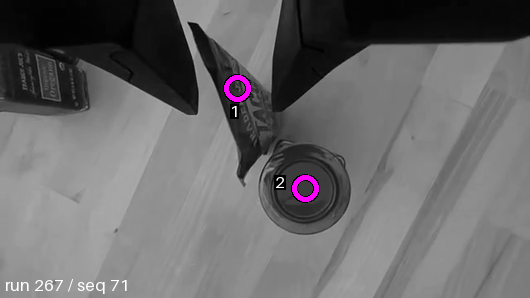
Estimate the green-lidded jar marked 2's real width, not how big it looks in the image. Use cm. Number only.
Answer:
4.4
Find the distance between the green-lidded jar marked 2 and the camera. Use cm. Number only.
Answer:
12.9
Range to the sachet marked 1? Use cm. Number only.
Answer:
13.7
